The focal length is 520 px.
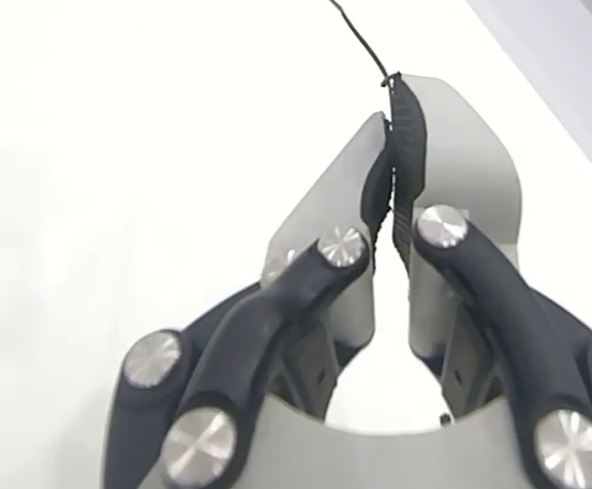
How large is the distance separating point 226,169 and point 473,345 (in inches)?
9.34

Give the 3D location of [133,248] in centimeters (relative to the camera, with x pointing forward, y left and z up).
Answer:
(27.1, 7.7, 0.3)

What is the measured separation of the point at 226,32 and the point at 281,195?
0.403 feet

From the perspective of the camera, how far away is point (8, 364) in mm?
244

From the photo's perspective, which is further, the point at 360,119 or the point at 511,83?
the point at 511,83

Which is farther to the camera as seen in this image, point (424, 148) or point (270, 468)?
point (424, 148)

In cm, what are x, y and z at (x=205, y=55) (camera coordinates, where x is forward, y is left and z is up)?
(31.4, 5.7, 12.5)

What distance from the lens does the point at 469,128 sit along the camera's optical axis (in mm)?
100

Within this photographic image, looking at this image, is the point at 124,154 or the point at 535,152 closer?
the point at 124,154

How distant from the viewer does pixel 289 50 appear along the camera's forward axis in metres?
0.337

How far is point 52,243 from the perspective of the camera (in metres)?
0.261

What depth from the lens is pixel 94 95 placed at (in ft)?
0.936

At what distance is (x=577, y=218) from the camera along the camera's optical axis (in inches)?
14.96

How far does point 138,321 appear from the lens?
0.263 meters

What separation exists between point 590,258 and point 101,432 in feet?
1.136

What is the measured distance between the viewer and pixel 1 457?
0.775ft

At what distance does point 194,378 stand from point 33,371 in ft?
0.645

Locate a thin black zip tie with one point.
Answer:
(353, 29)
